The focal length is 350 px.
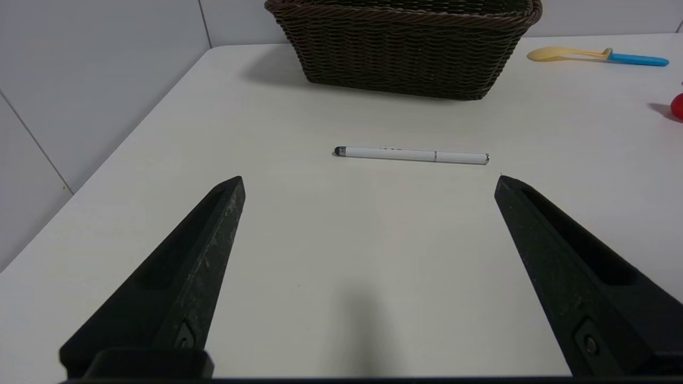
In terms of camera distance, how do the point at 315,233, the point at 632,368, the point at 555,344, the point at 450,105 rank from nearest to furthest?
1. the point at 632,368
2. the point at 555,344
3. the point at 315,233
4. the point at 450,105

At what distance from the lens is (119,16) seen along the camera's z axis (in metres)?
0.389

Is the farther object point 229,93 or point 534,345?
point 229,93

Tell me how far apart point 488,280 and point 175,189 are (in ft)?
0.927

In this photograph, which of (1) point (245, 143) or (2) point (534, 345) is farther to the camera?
(1) point (245, 143)

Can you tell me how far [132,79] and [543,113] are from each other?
19.32 inches

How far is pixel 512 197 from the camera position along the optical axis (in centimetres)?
11.0

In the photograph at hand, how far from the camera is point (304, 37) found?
1.360 ft

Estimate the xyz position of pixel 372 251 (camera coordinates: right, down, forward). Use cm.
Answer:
(2.4, 4.4, 26.6)

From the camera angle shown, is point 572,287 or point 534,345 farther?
point 534,345

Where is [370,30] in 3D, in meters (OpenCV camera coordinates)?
(0.032, -0.182, 0.379)

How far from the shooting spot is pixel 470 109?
40.5 centimetres

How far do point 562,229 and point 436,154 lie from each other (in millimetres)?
251

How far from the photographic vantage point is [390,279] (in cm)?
24.8

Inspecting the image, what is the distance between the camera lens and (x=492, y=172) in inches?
12.84

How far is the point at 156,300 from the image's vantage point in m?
0.069

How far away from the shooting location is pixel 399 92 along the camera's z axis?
0.440 meters

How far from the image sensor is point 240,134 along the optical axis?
388 millimetres

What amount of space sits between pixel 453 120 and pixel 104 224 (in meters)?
0.364

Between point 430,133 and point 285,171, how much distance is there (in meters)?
0.162

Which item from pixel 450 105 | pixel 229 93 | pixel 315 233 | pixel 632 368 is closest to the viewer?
pixel 632 368

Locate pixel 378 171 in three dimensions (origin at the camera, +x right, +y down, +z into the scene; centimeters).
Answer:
(3.6, -2.2, 33.3)

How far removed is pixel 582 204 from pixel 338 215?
0.210m
